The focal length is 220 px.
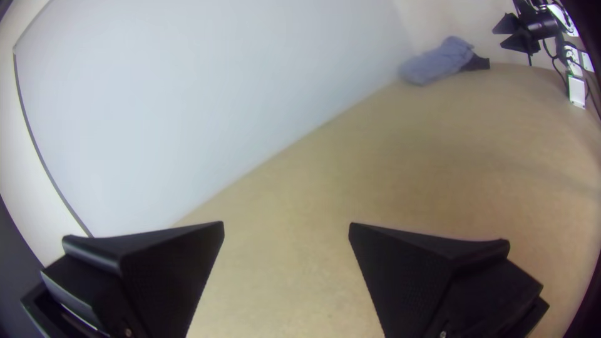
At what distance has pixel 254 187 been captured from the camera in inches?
15.69

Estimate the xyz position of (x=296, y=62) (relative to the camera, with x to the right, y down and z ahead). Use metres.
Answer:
(0.040, -0.398, 0.702)

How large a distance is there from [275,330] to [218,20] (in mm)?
752

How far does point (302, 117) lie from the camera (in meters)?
0.777

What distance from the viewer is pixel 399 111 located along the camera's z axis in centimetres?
38.6

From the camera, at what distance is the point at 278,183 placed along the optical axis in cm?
37.2

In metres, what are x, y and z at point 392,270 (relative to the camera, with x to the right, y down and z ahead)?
(0.040, 0.036, 0.068)

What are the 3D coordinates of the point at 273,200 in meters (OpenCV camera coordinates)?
(-0.018, 0.042, 0.334)

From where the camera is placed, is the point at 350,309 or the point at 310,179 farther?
the point at 310,179

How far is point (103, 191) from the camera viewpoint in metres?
0.557

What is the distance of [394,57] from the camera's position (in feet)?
2.954

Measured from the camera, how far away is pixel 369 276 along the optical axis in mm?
86

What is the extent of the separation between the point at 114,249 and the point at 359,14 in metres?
1.087

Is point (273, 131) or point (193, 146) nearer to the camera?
point (193, 146)

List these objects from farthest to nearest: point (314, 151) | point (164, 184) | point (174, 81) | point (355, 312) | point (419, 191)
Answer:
point (164, 184) → point (174, 81) → point (314, 151) → point (419, 191) → point (355, 312)

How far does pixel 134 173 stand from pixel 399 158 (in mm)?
727

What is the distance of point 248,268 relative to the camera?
0.235m

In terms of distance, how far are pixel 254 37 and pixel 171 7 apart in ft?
0.990

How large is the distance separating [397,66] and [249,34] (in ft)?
2.585

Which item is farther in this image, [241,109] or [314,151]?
[241,109]

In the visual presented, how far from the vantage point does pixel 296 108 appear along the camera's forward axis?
2.479ft

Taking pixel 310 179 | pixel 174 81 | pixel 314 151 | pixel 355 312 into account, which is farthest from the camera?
pixel 174 81

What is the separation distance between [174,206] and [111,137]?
328mm
